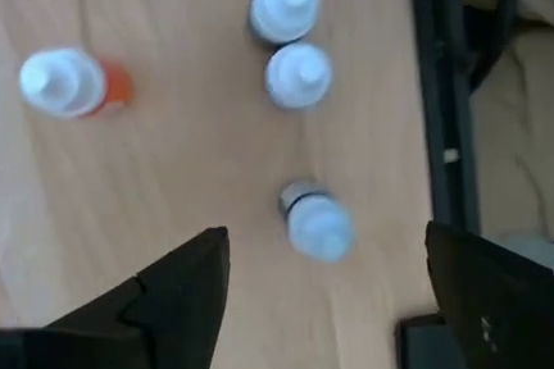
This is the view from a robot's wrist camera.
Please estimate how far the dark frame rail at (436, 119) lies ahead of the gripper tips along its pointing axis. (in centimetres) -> Roughly 5.6 centimetres.
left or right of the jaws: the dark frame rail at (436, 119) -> Confirmed: right.
